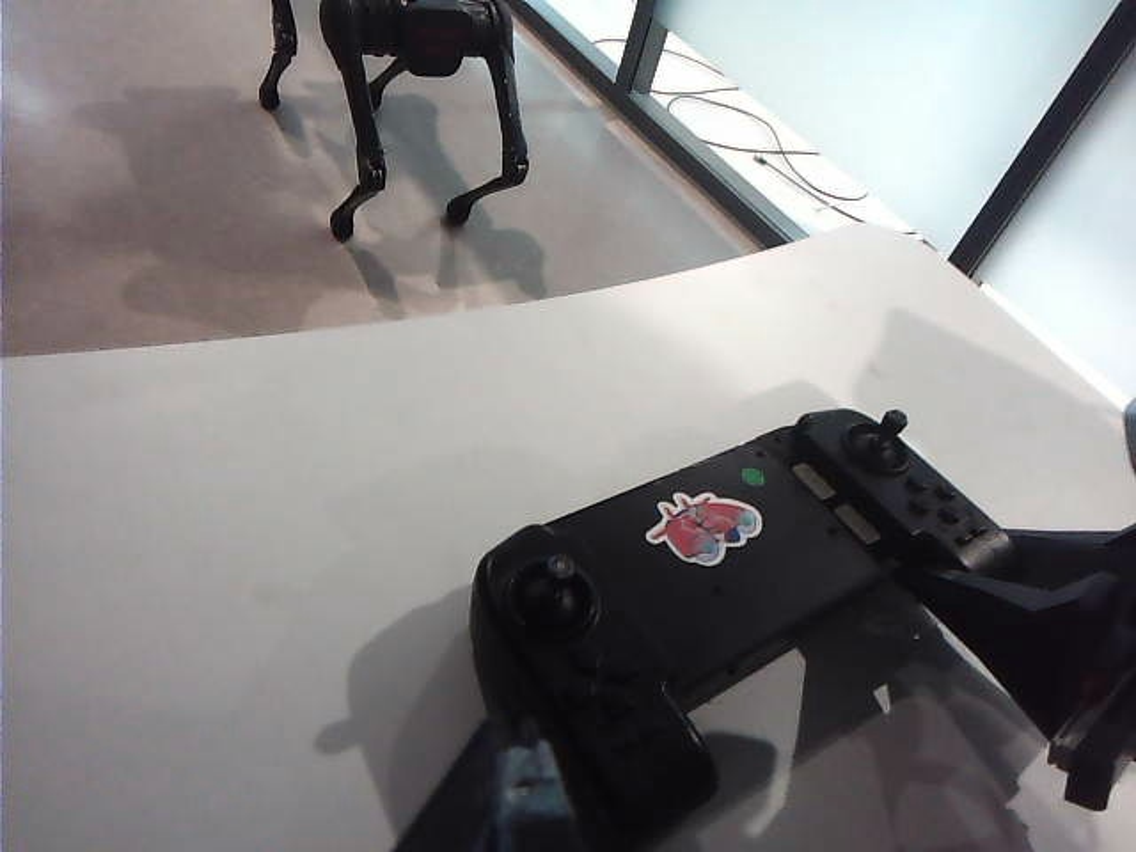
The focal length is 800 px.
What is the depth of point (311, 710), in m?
0.253
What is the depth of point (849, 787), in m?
0.290
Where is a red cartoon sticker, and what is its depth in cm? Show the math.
Location: (700, 528)
Opposite edges: (661, 516), (746, 540)
Apparent size = √((746 - 661)² + (540 - 516)²) = 88 px
Actual size ≈ 3.6 cm
Depth = focal length · actual size / apparent size = 800 · 3.6 / 88 = 32.7 cm
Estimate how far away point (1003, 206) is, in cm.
140.3
